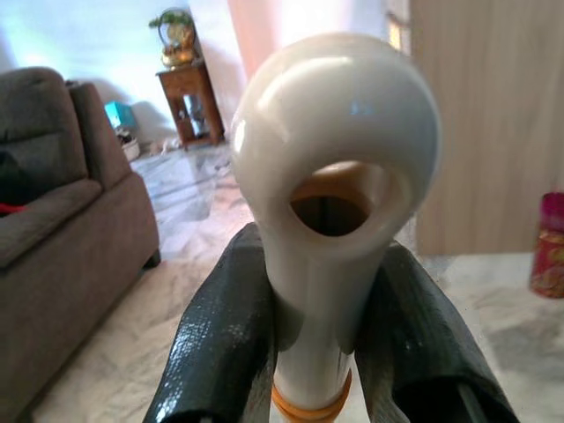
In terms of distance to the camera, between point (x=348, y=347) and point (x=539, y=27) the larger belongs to point (x=539, y=27).
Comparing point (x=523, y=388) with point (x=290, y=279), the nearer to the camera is point (x=290, y=279).
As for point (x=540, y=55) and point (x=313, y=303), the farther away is point (x=540, y=55).
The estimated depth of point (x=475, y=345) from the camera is 64 mm.
